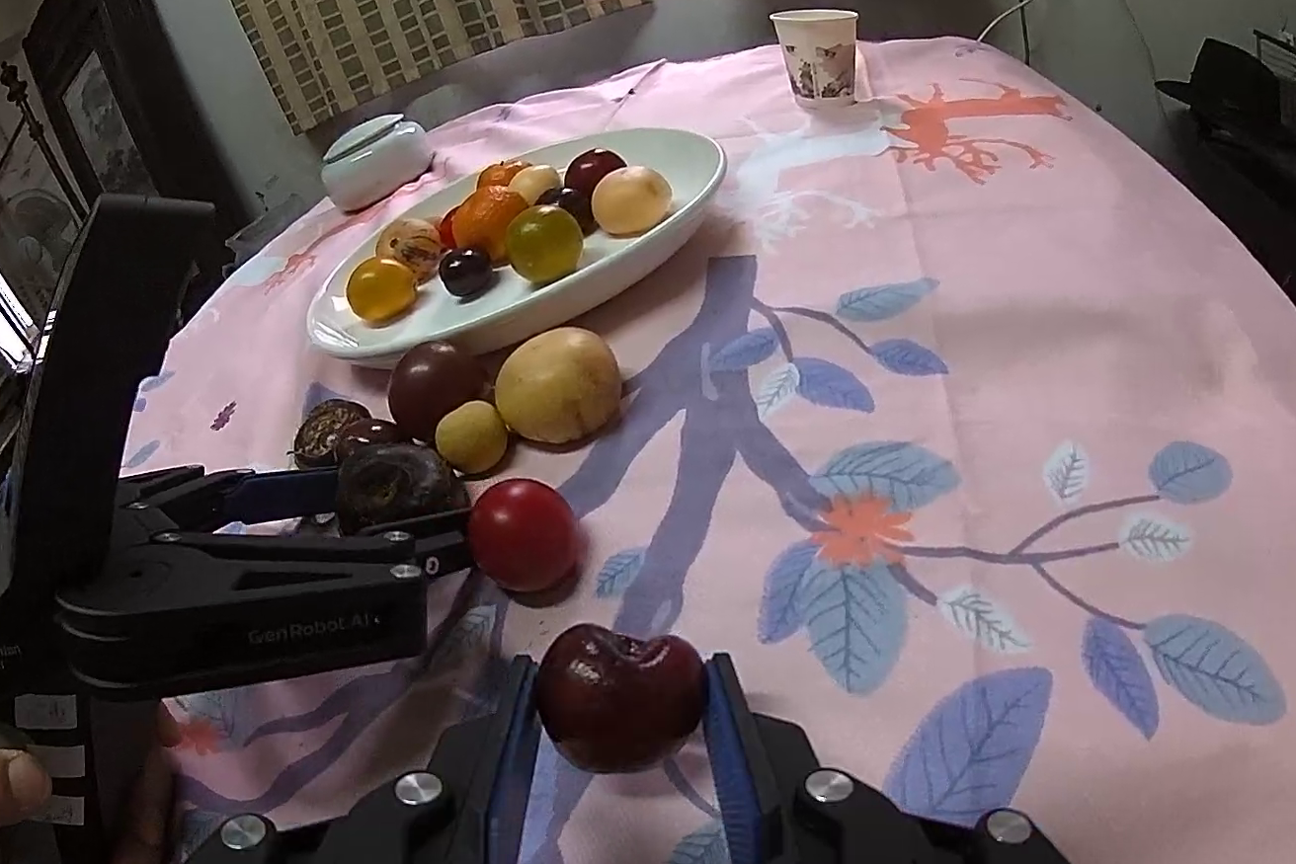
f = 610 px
Is the claim 'the red tomato at (521, 522) is nearer the camera than the paper cup at (817, 37)' true?
Yes.

If this image were a map with north pointing down, which of the yellow fruit at (471, 438) or the paper cup at (817, 37) would lie further north?
The yellow fruit.

Discarding the one that sits higher in the picture, which of the yellow fruit at (471, 438) or the paper cup at (817, 37) is kept?
The yellow fruit.

From the camera's view, to catch the red tomato at (521, 522) before it topples sideways into the paper cup at (817, 37), put the support on its left or right side?
Right.

Supposing the image were spun a quarter turn twice, would the dark purple fruit at (465, 269) lie to the left or right of the paper cup at (817, 37)?
Right.

